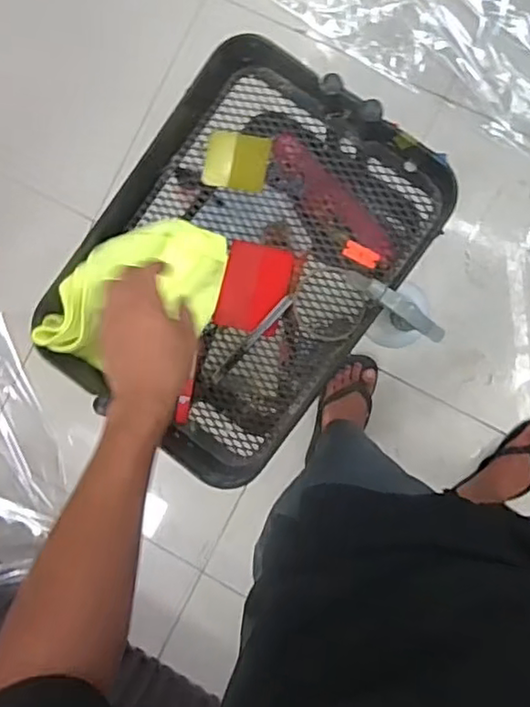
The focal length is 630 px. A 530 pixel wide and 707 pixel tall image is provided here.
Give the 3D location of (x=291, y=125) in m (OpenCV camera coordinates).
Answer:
(0.037, -0.338, 0.887)

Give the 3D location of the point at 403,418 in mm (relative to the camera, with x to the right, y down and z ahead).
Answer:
(298, 130, 1390)

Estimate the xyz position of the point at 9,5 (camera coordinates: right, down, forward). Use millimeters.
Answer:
(-620, -847, 1420)

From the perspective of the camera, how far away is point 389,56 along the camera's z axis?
1.34 metres

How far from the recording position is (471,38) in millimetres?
1308

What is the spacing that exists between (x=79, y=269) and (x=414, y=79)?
998mm

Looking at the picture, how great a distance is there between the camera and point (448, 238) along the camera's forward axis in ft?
4.54

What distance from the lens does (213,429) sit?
29.56 inches

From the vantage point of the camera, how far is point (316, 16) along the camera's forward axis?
1.34 metres

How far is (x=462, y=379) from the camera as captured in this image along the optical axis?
55.28 inches

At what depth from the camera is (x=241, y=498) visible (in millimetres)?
1495

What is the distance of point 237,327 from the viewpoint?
28.78 inches

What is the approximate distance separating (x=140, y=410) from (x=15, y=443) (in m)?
1.10

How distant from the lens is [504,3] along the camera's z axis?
1282 mm

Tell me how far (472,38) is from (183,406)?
107.9cm
